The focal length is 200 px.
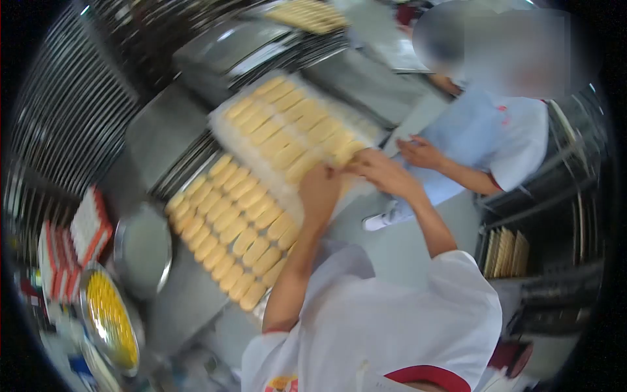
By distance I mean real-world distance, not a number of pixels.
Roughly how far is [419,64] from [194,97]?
100.0 centimetres

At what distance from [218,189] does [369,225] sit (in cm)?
103.4

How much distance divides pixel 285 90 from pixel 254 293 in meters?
0.568

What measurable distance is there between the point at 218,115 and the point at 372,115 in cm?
52.9

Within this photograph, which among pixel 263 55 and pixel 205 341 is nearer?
pixel 263 55

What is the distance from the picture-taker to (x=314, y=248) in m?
0.324

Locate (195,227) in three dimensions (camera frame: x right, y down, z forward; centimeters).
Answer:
(-34.0, 10.4, 53.1)

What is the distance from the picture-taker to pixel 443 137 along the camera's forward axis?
581mm

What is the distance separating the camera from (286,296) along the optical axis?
31.0 cm

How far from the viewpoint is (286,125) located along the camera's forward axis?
0.466m

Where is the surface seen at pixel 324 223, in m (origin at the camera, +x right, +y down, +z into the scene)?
(0.028, 0.051, 0.337)

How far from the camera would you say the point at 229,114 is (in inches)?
19.94

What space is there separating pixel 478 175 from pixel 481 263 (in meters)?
1.220

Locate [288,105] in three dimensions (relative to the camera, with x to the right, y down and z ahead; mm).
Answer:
(-52, -229, 490)

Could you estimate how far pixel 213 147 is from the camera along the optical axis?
595 millimetres

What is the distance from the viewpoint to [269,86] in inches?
19.76

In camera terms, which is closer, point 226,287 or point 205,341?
point 226,287

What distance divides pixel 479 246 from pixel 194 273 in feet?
6.027

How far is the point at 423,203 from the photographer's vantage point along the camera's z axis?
36.7cm

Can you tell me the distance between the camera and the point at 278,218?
0.562 meters
